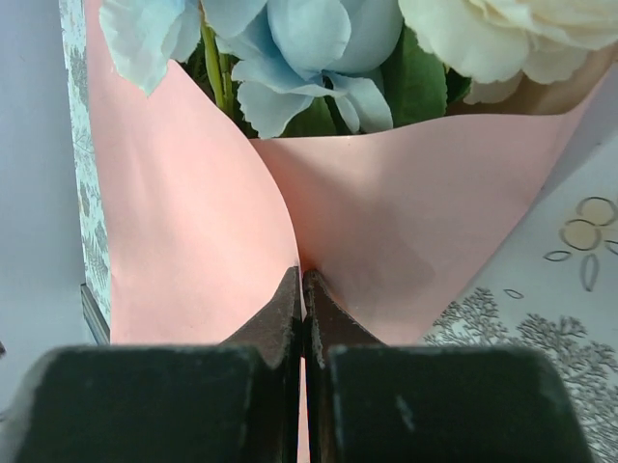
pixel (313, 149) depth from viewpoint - 12.5 cm
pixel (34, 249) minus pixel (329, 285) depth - 54.7 cm
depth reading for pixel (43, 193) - 66.6 cm
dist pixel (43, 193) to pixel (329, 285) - 70.8 cm
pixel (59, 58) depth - 58.9 cm
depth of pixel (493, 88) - 10.7 cm
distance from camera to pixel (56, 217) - 69.7 cm
